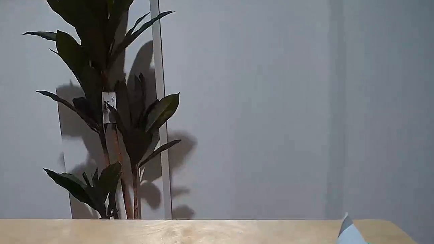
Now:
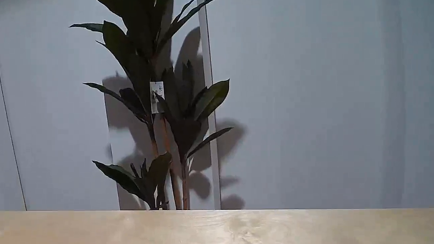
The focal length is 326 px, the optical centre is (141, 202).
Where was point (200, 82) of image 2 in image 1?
[151, 94]
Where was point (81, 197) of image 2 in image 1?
[33, 205]
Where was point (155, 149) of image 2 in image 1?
[107, 158]
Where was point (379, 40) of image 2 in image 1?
[324, 59]
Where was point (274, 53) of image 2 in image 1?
[223, 70]
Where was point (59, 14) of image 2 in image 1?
[15, 20]
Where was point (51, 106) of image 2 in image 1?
[5, 112]
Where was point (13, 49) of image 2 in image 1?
out of view
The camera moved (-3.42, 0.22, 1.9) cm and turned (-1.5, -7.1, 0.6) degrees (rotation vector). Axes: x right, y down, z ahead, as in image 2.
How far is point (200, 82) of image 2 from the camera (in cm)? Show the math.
Match in image 1: (151, 94)
Lens distortion: small
Corrected for the turn = (151, 94) rotated by (1.5, 7.1, -0.6) degrees = (191, 83)
Shift in x = 191 - 200 = -9 px, too small to triangulate
Depth by eye ~ 139.5 cm
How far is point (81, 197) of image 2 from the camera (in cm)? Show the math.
Match in image 1: (33, 205)
Lens distortion: small
Corrected for the turn = (33, 205) rotated by (1.5, 7.1, -0.6) degrees = (76, 197)
Shift in x = 76 - 81 = -5 px, too small to triangulate
Depth by eye ~ 200.2 cm
